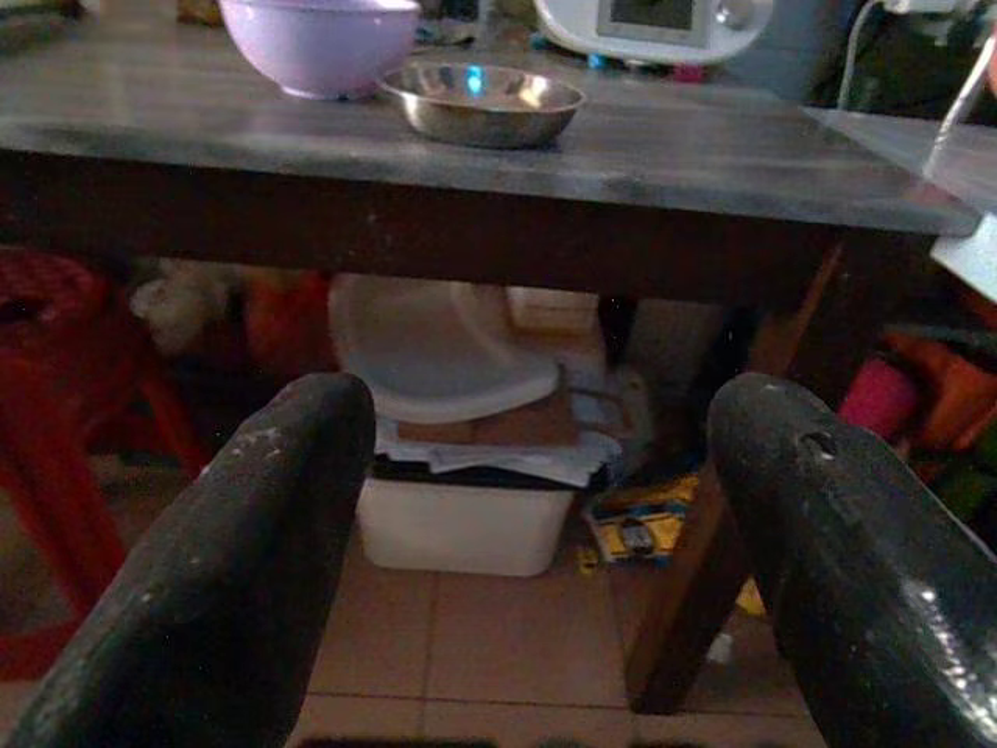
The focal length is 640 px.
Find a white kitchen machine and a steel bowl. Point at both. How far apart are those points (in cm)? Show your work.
White kitchen machine: pixel (670, 31), depth: about 73.5 cm
Steel bowl: pixel (500, 116), depth: about 38.6 cm
Gap in the image plane: about 30.8 cm
Depth gap = 73.5 - 38.6 = 34.9 cm
Straight-line distance = sqrt(gap in the image plane^2 + depth gap^2) = sqrt(30.8^2 + 34.9^2) = 46.5 cm
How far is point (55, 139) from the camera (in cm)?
38.1
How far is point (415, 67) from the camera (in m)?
0.478
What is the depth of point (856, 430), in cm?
7.7
